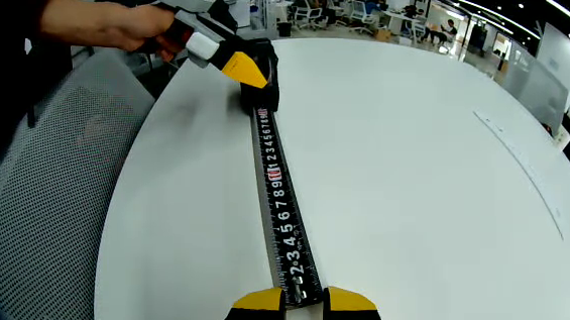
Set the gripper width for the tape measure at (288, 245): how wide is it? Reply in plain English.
A grasp on the tape measure at (288, 245) requires a jaw opening of about 2.7 centimetres.
